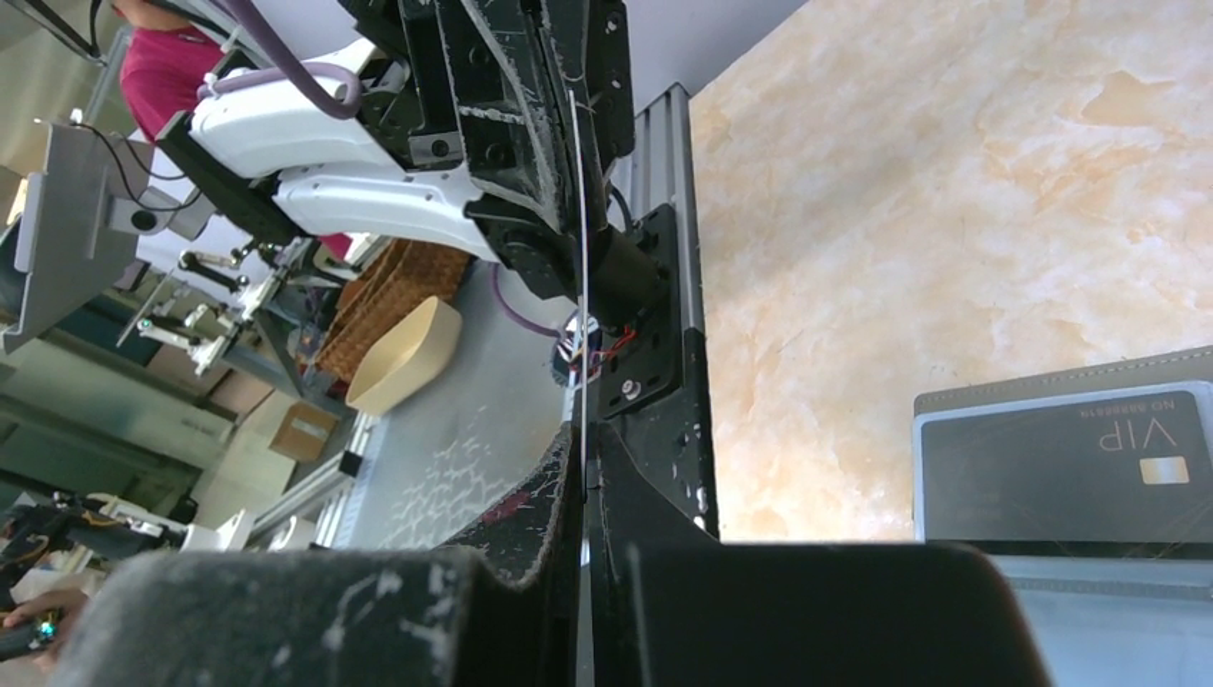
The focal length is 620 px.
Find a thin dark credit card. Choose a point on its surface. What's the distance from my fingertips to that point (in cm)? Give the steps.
Where the fingertips would meet: pixel (590, 433), depth ≈ 14.9 cm
Thin dark credit card: pixel (1084, 471), depth ≈ 20.7 cm
Ahead = object depth − fingertip depth = 20.7 − 14.9 = 5.8 cm
Right of the fingertips ≈ 16.6 cm
Down from the fingertips ≈ 2.1 cm
Straight-line distance = √(ahead² + right² + down²) = √(5.8² + 16.6² + 2.1²) = 17.7 cm
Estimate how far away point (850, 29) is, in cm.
47.8
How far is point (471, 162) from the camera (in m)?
0.209
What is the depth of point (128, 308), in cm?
359.2
